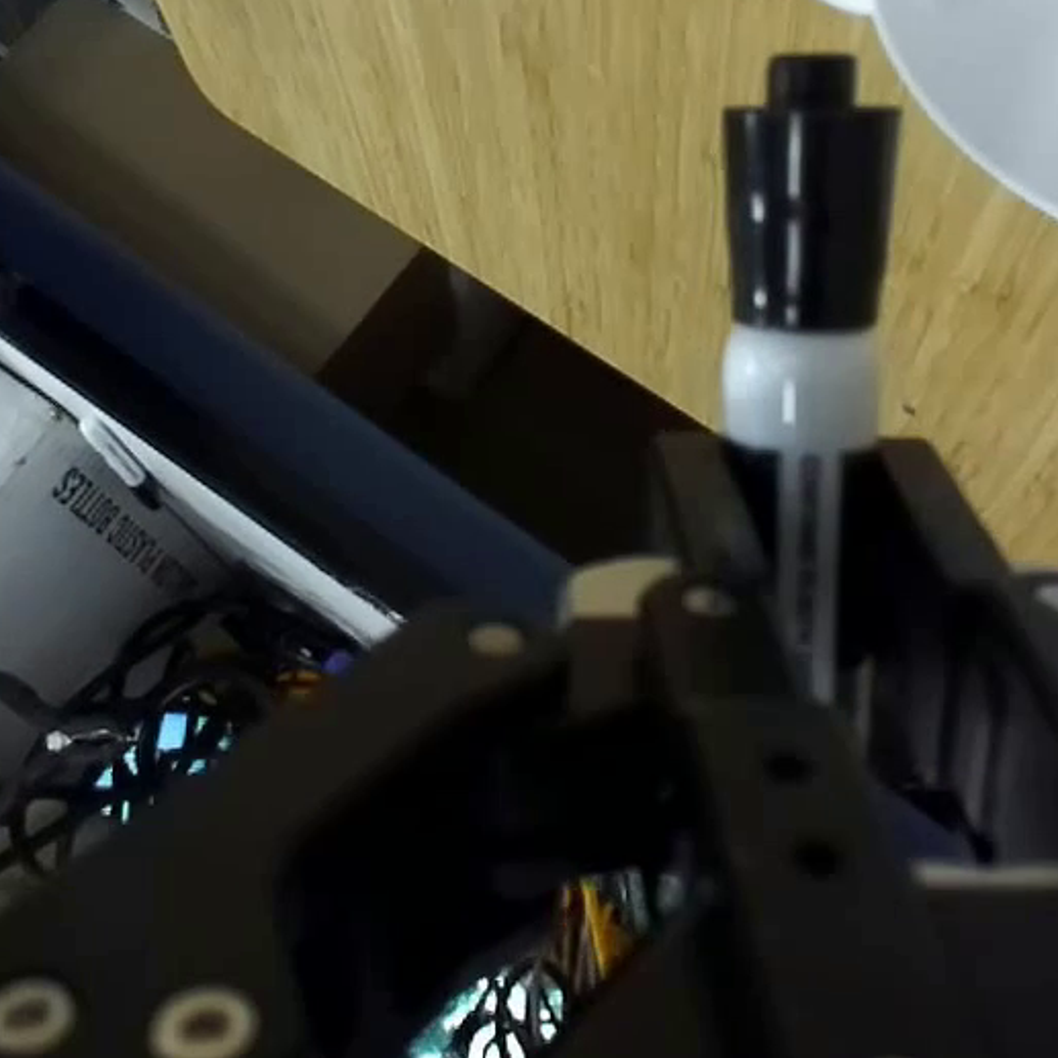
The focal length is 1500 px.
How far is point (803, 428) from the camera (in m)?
0.155
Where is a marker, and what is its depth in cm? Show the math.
Pixel: (811, 148)
Opposite edges: (723, 372), (876, 383)
Apparent span = √((876 − 723)² + (383 − 372)²) = 153 px
Actual span ≈ 1.6 cm
Depth = focal length × actual span ÷ apparent span = 1500 × 1.6 ÷ 153 = 15.7 cm
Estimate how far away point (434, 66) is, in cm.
48.0
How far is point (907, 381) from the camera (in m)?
0.452
